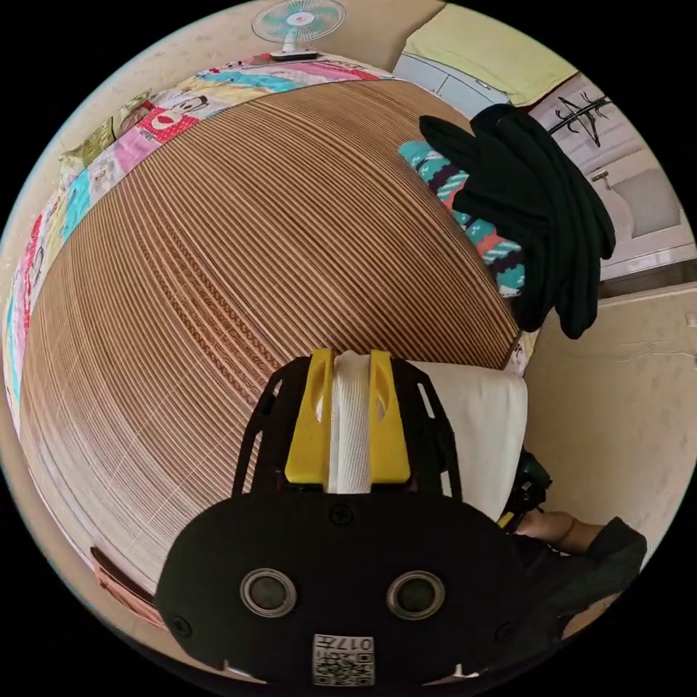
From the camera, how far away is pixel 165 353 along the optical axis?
9.23 inches

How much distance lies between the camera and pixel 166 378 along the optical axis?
235 millimetres

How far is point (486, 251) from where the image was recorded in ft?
1.130

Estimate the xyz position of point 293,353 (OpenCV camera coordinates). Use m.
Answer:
(-0.080, -0.003, 0.281)

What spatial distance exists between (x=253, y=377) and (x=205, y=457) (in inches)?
6.15

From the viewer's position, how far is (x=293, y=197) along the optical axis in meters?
0.278

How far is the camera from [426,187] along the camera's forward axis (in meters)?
0.346

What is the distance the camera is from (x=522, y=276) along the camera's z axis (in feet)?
0.983

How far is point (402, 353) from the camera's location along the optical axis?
0.314m

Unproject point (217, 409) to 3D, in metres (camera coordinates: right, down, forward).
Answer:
(-0.192, 0.077, 0.255)

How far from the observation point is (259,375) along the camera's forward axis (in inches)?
10.63

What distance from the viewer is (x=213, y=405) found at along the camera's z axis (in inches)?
10.01

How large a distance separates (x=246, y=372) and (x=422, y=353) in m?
0.269

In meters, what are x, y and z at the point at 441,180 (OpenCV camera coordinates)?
(0.191, -0.367, 0.310)
